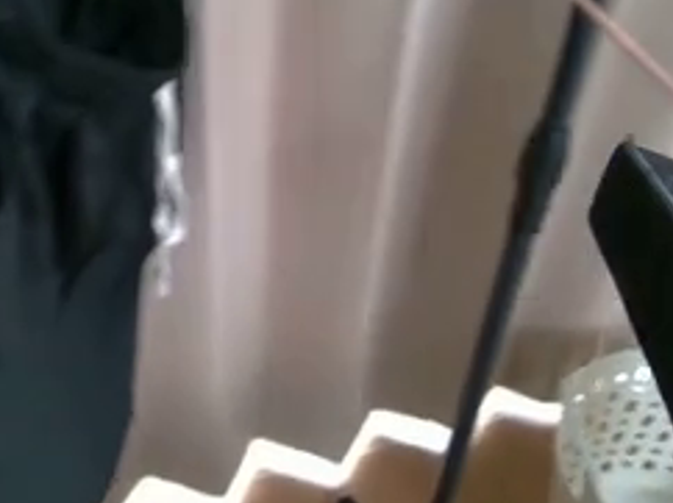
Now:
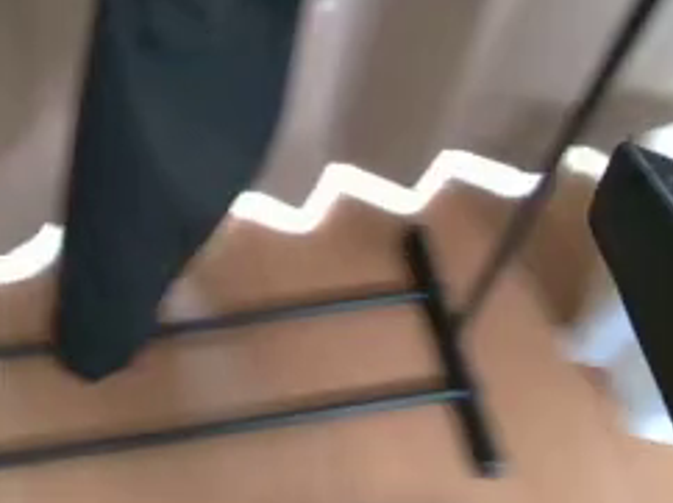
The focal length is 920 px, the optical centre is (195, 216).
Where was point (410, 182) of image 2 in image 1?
[336, 451]
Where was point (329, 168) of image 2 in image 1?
[252, 445]
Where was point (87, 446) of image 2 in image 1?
out of view
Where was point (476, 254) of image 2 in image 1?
out of view
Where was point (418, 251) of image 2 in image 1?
out of view
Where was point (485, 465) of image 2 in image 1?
out of view
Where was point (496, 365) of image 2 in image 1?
out of view
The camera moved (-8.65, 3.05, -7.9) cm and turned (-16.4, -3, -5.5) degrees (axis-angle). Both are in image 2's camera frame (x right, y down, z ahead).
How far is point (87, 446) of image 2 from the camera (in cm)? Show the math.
Match in image 1: out of view, so can't triangulate
Depth ≈ 129.7 cm
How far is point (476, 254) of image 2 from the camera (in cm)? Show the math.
Match in image 1: out of view, so can't triangulate
Depth ≈ 149.3 cm
